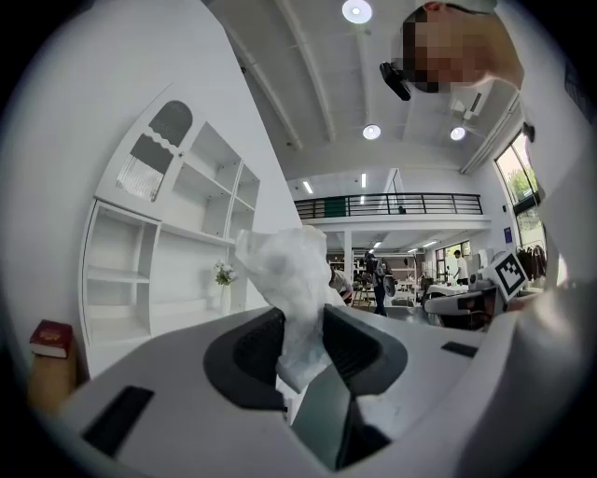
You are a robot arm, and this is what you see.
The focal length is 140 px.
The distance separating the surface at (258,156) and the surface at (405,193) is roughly 188.4 in.
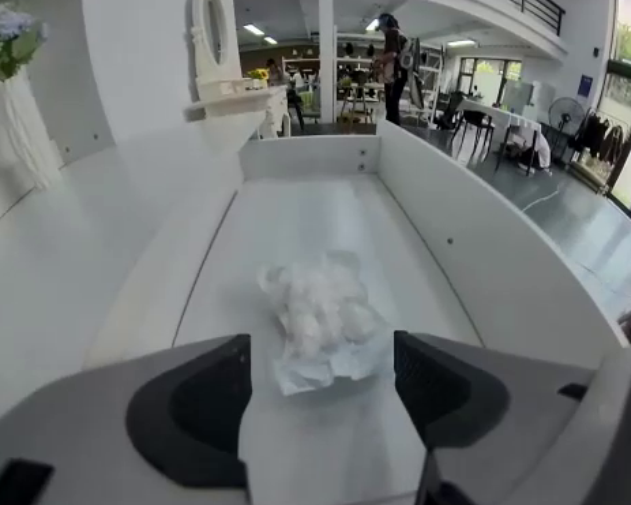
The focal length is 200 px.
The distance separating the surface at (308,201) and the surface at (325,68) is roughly 148.5 in.
